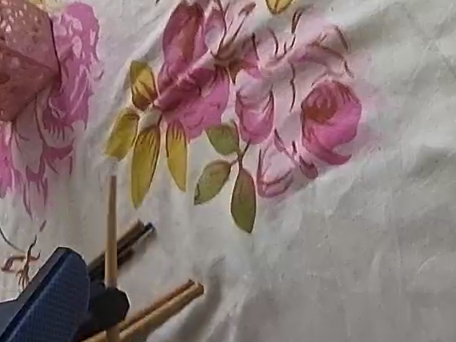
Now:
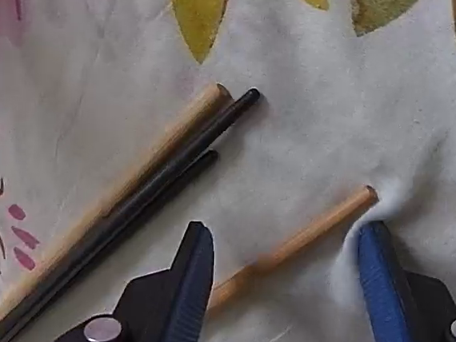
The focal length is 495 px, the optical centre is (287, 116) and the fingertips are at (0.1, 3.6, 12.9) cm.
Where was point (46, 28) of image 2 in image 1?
[80, 181]
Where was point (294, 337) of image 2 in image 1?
out of view
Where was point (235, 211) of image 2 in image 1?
[135, 281]
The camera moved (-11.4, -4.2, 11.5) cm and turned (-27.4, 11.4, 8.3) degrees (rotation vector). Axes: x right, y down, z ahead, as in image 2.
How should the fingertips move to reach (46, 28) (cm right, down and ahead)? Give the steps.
Same point in image 1: (80, 181)
Lens distortion: large, but it has little effect on this depth
Corrected for the turn = (80, 181) rotated by (27.4, -11.4, -8.3) degrees = (-66, -26)
Shift in x = -66 − 46 = -112 px
Pixels from centre = -66 − 287 = -353 px
Depth = (focal length × move right − pixels from centre × move ahead) / shift = (495 × (-11.4) − (-353) × 11.5) / (-112) = (-5643 − (-4059.5)) / (-112) = -1583.5 / (-112) = 14.1 cm
Right of the camera ≈ -7.6 cm
Down from the camera ≈ -2.8 cm
From the fingertips = (right, down, depth) − fingertips = (-7.6, -2.8, 14.1) − (0.1, 3.6, 12.9) = (-7.7, -6.4, 1.2) cm
Is that point where the fingertips would close? no
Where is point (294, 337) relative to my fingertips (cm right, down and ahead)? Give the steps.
Same point in image 1: out of view, so can't triangulate
Depth ≈ 13.6 cm
Right of the camera ≈ 0.2 cm
Down from the camera ≈ 6.6 cm
From the fingertips = (right, down, depth) − fingertips = (0.2, 6.6, 13.6) − (0.1, 3.6, 12.9) = (0.1, 3.0, 0.7) cm
Is that point where the fingertips would close? no
